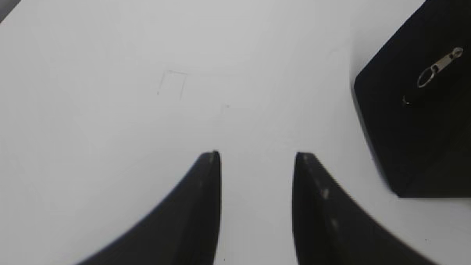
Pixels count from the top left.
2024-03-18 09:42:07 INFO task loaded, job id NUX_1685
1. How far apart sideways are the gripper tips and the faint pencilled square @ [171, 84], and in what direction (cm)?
9.1 cm left or so.
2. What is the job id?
NUX_1685
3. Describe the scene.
A pale, mostly bare surface is seen from above, with a few faint lines drawn on it. A dark, boxy object with a shiny metal fitting sits at the right edge. Two dark gripper fingers reach in from the bottom.
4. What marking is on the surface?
There are faint thin lines forming part of a square outline.
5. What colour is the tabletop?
White
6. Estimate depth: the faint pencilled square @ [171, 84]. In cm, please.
41.7 cm, roughly.
